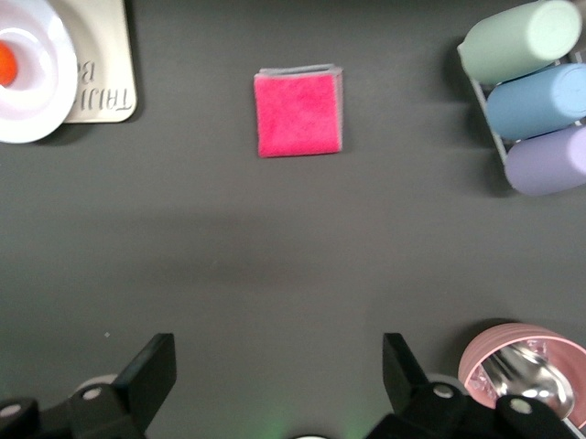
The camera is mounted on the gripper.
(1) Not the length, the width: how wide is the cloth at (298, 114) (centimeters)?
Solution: 12.2 cm
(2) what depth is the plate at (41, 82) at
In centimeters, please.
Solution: 52.5 cm
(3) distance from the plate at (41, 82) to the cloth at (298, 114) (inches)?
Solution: 15.3 in
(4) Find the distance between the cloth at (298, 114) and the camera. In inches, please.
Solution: 19.5 in
